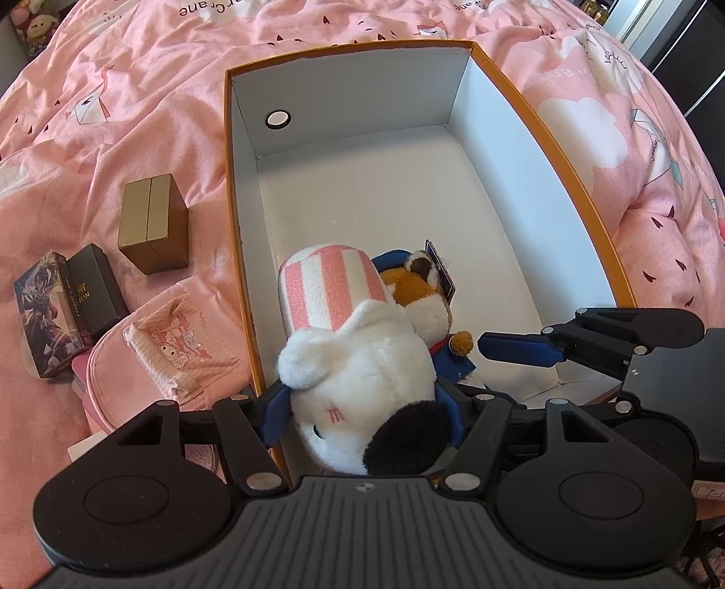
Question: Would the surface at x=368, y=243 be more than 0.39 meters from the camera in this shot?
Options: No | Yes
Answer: No

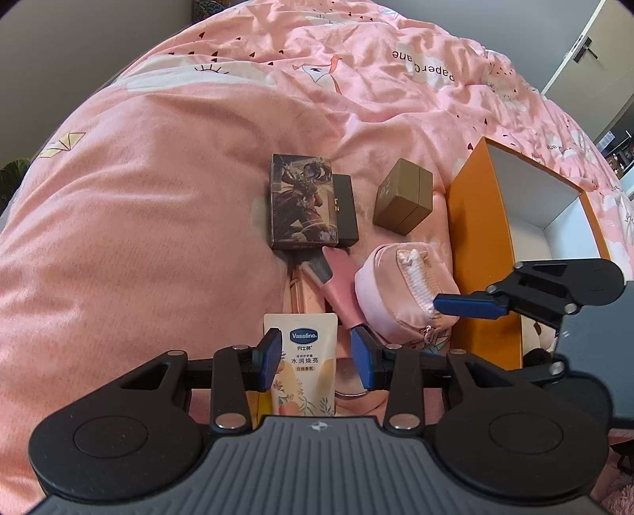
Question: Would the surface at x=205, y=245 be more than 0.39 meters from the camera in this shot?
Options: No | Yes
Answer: No

